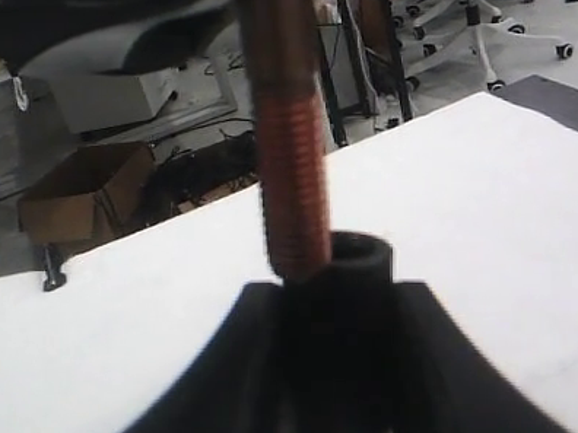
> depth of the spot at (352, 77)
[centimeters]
It's 258.0 cm away.
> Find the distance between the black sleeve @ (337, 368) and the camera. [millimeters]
Around 107 mm.
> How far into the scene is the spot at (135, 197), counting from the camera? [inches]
About 86.7 in.
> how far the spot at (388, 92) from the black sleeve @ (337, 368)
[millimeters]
Best guess: 2602 mm.
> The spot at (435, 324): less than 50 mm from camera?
no
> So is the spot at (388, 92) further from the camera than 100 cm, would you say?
yes
